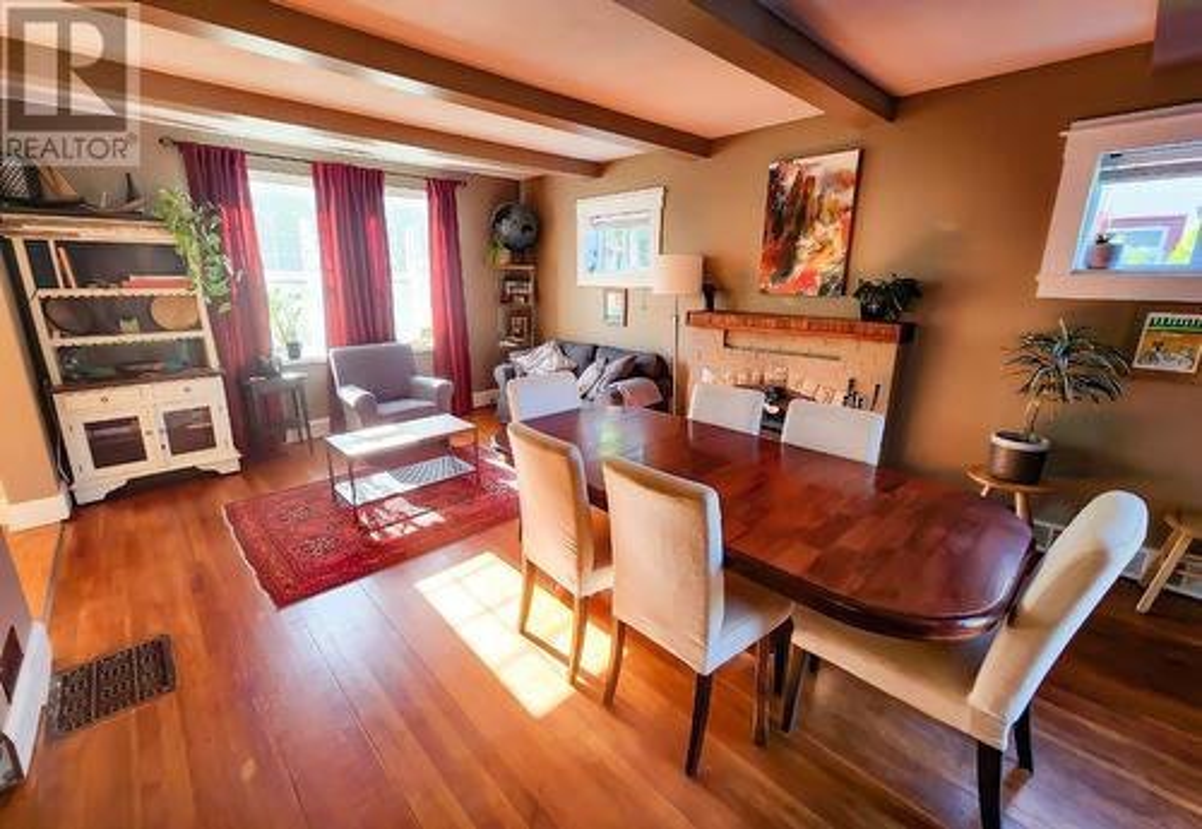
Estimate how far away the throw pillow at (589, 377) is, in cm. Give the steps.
Edge pixels: (605, 357), (580, 395)
Physical span: about 40.9 cm
Span in pixels = sqrt((605 - 580)^2 + (395 - 357)^2) = 45 px
Focal length: about 510 px
Depth = focal length * physical span / span in pixels = 510 * 40.9 / 45 = 463.5 cm
